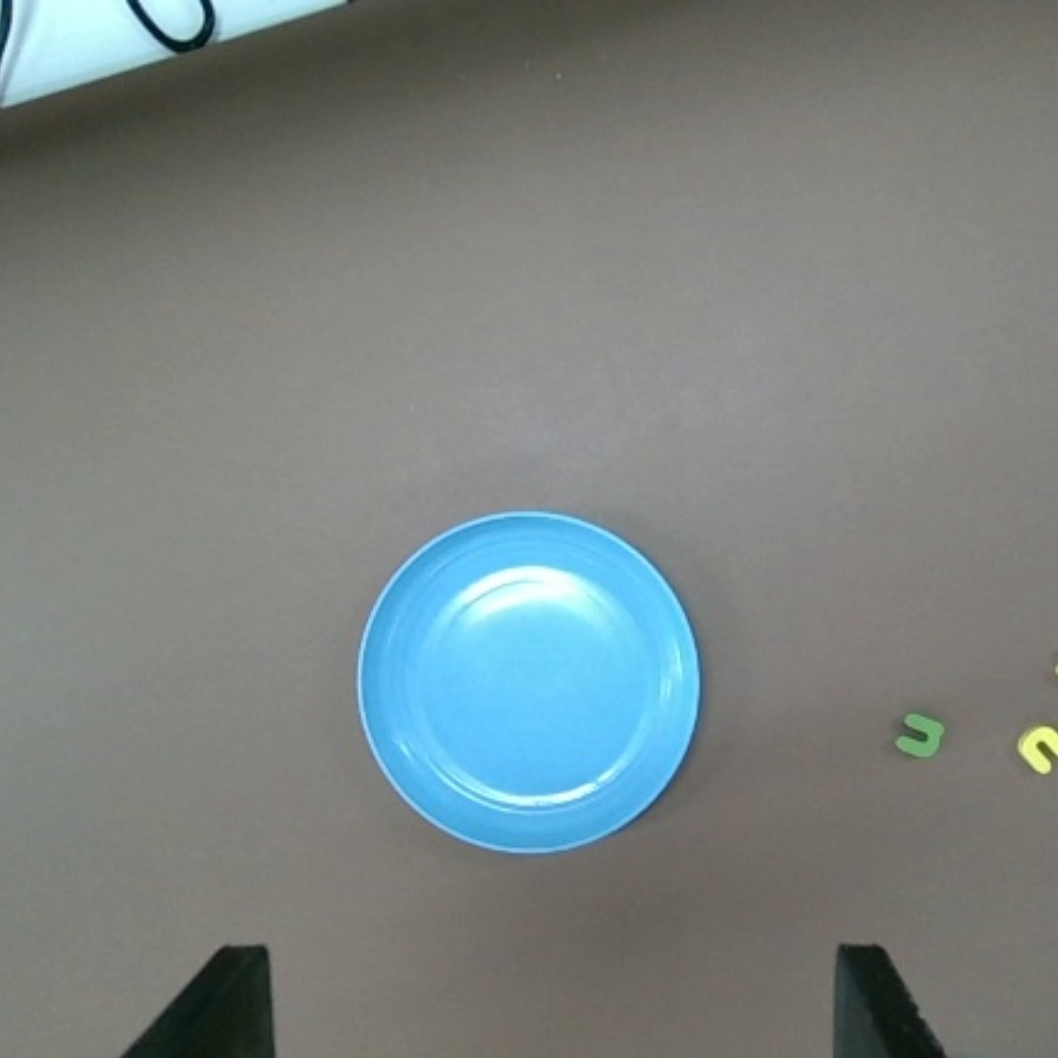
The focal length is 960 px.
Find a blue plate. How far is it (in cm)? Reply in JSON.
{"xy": [527, 681], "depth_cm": 57.0}
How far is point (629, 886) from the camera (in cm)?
57.8
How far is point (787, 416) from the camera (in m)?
0.56
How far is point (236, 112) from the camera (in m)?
0.57
